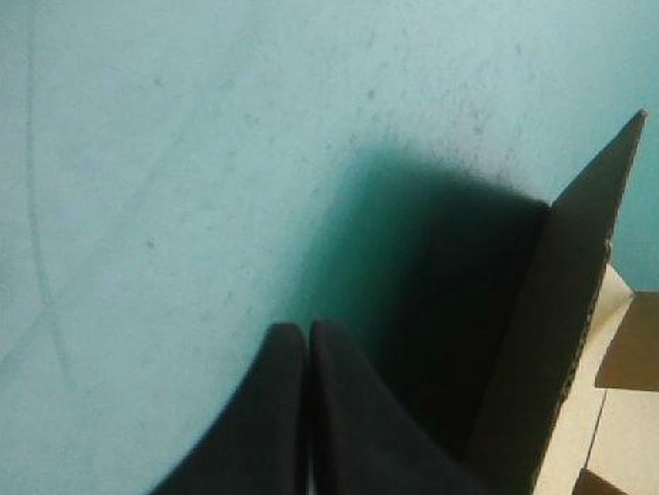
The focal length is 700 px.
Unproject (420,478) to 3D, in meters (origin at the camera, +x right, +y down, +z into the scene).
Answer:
(0.009, 0.023, 0.075)

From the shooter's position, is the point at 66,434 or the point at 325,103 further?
the point at 325,103

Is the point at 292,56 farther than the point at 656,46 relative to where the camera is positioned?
No

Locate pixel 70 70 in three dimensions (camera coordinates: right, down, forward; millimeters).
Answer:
(-77, -52, 203)

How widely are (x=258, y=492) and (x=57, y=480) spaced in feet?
0.519

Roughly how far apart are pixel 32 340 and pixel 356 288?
0.428 feet

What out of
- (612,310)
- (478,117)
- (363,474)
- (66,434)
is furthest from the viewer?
(612,310)

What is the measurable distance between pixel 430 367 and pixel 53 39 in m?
0.209

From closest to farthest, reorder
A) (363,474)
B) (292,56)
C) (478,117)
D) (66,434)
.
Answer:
(363,474) → (66,434) → (292,56) → (478,117)

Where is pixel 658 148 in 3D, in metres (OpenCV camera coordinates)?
(0.223, -0.068, 0.487)

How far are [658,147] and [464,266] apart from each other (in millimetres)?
232

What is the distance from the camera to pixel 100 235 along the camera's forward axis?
0.212 m

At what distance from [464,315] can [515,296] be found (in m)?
0.042

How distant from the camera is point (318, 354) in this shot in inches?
4.10

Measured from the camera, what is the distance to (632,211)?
1.512ft

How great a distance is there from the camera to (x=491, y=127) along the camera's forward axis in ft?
1.158

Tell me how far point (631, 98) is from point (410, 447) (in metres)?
0.434

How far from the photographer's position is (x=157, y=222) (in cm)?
22.5

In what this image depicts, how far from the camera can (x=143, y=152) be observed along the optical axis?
0.220m

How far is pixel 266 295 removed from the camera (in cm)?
25.8

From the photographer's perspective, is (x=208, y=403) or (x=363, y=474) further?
(x=208, y=403)

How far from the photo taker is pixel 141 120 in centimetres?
21.9

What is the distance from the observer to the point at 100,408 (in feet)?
0.704
